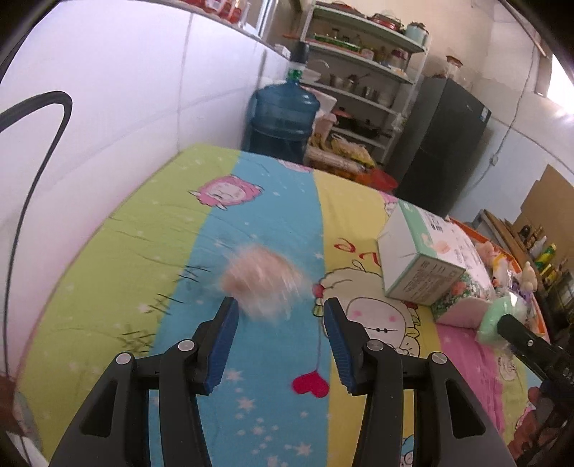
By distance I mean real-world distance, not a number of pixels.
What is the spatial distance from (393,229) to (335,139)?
1.272m

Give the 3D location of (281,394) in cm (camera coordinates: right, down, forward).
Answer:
(-0.1, 10.0, 12.5)

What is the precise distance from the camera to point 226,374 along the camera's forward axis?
0.420ft

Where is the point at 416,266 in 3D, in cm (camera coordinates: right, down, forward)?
(11.7, 1.8, 16.9)

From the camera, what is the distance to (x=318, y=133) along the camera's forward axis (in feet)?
4.022

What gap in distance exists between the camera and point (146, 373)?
60mm

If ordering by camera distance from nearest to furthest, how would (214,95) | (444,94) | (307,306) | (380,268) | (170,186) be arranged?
(307,306)
(380,268)
(170,186)
(214,95)
(444,94)

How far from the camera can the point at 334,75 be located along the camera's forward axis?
144.6cm

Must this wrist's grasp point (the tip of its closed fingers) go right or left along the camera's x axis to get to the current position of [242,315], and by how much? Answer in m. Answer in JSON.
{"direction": "left", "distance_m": 0.031}

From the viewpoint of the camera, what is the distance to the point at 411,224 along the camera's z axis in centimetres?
18.9

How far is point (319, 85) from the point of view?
1.475m

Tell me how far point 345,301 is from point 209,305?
0.385ft

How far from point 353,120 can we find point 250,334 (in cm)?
204.0

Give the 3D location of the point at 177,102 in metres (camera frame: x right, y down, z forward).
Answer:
(-0.180, -0.242, 0.286)

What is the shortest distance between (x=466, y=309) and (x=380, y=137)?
2.008 metres

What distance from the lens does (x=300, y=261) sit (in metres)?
0.214

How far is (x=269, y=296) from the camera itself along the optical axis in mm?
173

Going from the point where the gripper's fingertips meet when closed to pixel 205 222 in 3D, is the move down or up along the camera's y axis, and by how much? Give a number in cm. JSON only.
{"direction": "up", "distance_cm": 5.9}

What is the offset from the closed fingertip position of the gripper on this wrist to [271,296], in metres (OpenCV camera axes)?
(-0.009, 0.006, 0.043)

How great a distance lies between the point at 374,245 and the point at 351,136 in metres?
1.863

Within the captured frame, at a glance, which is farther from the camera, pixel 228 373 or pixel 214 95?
pixel 214 95

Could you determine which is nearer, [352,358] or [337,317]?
[352,358]

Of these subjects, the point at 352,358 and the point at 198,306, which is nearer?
the point at 352,358

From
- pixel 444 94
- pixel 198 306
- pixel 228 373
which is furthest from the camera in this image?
pixel 444 94

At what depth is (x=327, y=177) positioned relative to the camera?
0.361m

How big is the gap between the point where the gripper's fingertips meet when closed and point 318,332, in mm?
55

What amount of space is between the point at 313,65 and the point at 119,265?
7.240ft
